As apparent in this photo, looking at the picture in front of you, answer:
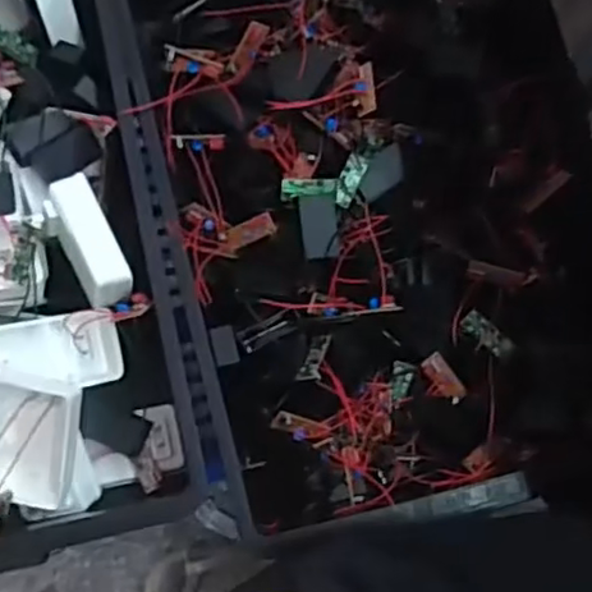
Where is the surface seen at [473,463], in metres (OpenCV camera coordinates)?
(0.140, 0.132, 0.581)

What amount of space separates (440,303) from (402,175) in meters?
0.11

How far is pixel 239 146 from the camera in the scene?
0.64m

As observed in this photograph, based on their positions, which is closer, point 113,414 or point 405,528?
point 405,528

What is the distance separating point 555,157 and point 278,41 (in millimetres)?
253

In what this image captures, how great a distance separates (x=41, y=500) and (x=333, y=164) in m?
0.34

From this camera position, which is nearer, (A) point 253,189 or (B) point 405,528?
(B) point 405,528

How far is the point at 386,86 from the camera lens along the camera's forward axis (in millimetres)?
625

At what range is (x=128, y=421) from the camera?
0.59 meters

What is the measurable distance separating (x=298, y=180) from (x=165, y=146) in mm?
103

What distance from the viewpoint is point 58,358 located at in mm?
603

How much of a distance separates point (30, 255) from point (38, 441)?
133 millimetres

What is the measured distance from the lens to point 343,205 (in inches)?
24.47

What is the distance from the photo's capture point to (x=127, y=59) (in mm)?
599

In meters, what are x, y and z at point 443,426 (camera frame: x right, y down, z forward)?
(0.120, 0.106, 0.602)

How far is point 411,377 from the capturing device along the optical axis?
600 mm

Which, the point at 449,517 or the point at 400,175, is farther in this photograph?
the point at 400,175

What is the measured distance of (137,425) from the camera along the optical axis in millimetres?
589

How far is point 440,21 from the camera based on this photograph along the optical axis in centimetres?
66.6

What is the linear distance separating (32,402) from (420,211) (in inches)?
13.48

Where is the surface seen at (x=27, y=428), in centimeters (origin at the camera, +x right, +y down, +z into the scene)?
(-18.8, 9.6, 55.1)
